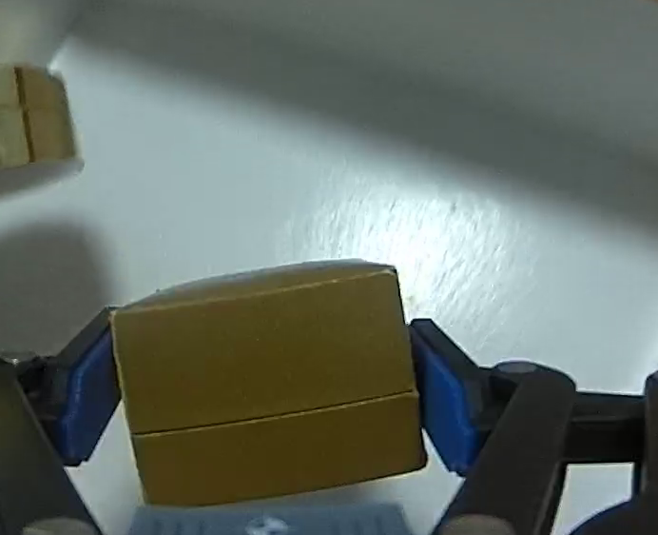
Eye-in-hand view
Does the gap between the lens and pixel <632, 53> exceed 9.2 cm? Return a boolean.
true
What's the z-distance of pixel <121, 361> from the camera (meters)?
About 0.120 m from the camera.
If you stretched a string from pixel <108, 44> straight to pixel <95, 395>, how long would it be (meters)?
0.221 m
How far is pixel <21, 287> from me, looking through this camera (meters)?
That's 0.265 m.
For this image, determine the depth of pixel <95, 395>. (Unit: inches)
It's 4.4 in away.
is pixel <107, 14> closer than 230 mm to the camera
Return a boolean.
false
